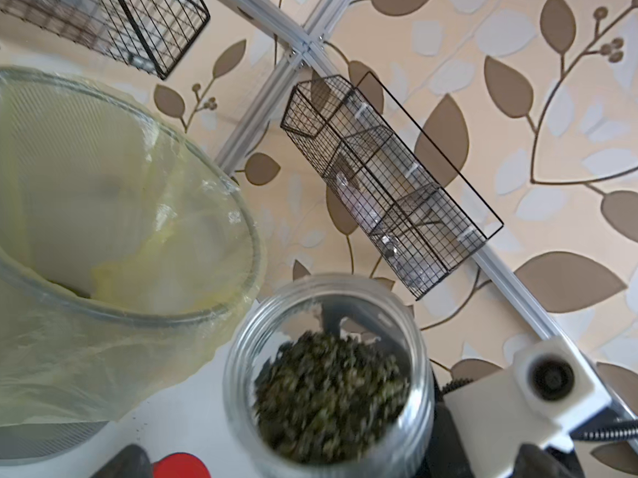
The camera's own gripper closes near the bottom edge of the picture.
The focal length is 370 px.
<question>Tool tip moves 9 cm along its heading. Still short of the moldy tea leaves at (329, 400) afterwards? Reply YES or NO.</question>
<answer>NO</answer>
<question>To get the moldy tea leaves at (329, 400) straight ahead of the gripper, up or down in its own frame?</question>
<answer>down</answer>
